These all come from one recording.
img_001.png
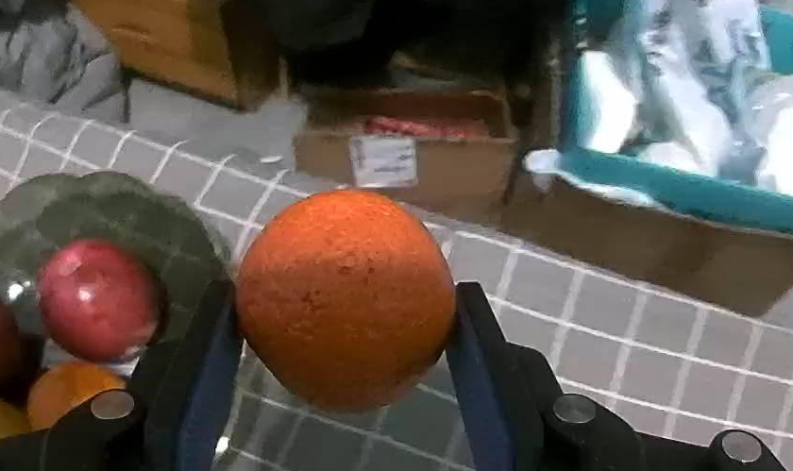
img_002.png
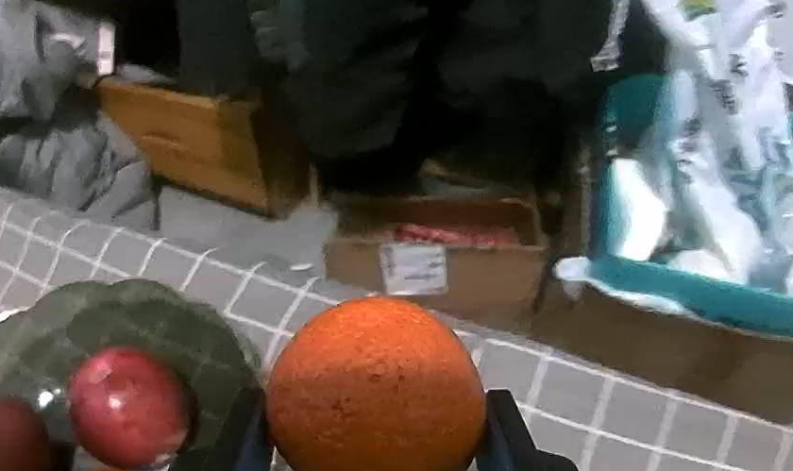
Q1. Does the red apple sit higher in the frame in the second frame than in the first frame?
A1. No

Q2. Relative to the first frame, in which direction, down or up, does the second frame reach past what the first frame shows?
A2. Up

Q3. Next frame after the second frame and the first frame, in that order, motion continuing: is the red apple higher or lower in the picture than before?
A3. Higher

